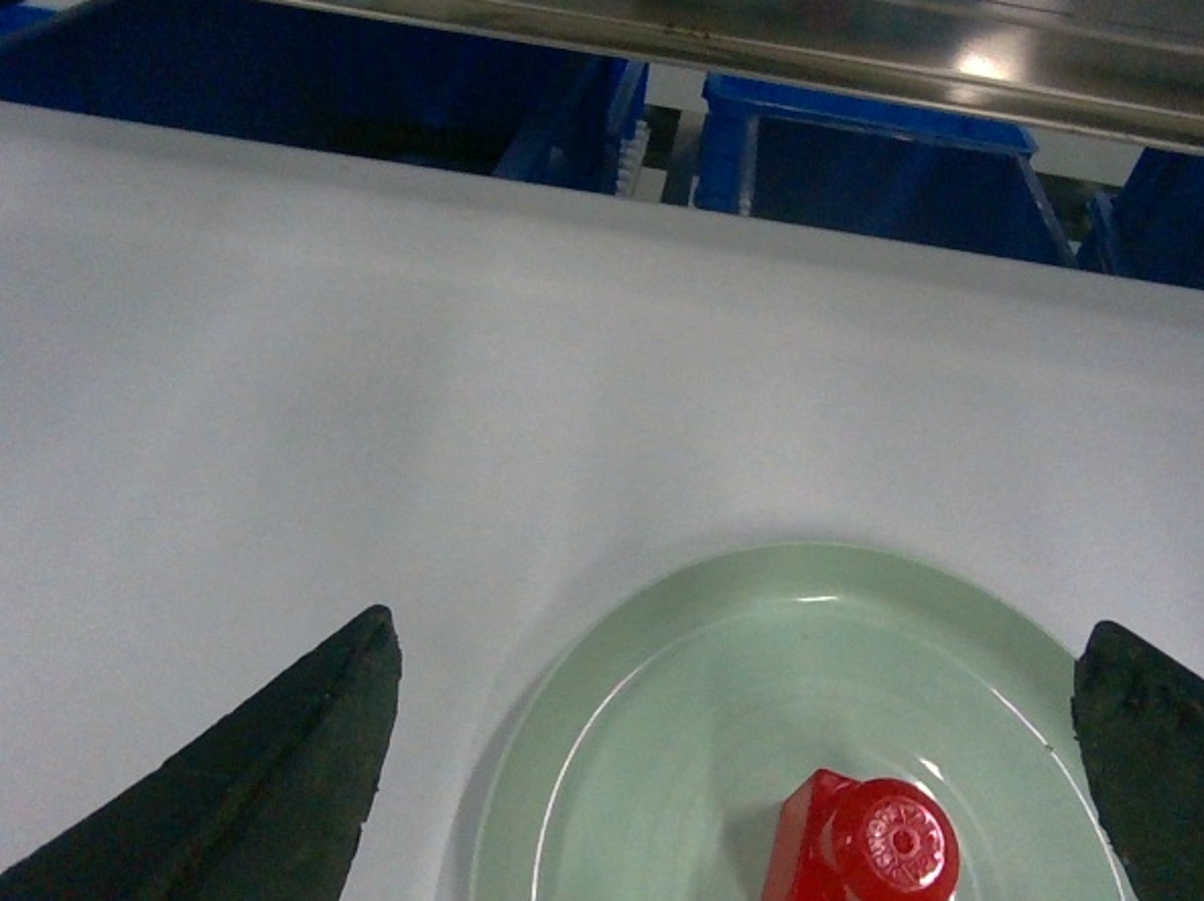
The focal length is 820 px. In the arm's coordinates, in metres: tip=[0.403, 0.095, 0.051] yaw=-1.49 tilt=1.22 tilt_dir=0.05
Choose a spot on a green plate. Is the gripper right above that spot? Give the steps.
Green plate: pixel (764, 668)
Spot straight below the gripper: (659, 870)
Gap right in the picture ≈ 0.027 m
Gap up in the picture ≈ 0.053 m
Picture right, in the arm's axes = (cos(yaw), sin(yaw)) = (cos(-1.49), sin(-1.49)) = (0.081, -0.997)
Picture up, in the arm's axes = (-sin(yaw), cos(yaw)) = (0.997, 0.081)
Move = gap right * picture right + gap up * picture up = 0.027 * (0.081, -0.997) + 0.053 * (0.997, 0.081) = (0.055, -0.023) m
Target = tip + move = (0.403, 0.095) + (0.055, -0.023) = (0.458, 0.072) m
Distance to move = sqrt(0.055^2 + (-0.023)^2) = 0.060 m
Lined up (within 0.02 m)? 0.060 >= 0.02, so no
